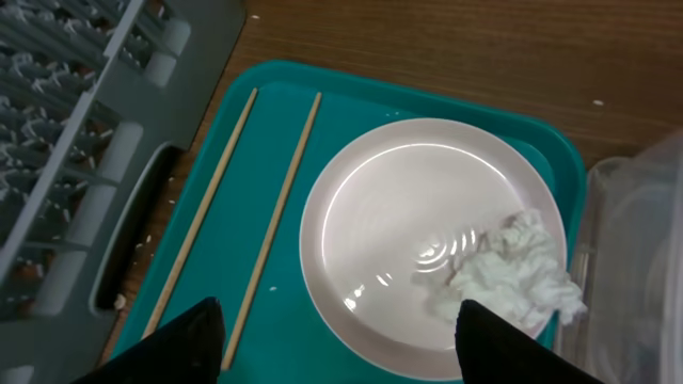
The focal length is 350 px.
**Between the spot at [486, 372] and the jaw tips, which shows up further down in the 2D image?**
the spot at [486, 372]

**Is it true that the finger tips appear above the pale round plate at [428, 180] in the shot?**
no

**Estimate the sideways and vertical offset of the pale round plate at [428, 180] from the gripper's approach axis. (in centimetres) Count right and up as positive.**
(6.9, -3.5)

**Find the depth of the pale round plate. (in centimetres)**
27.2

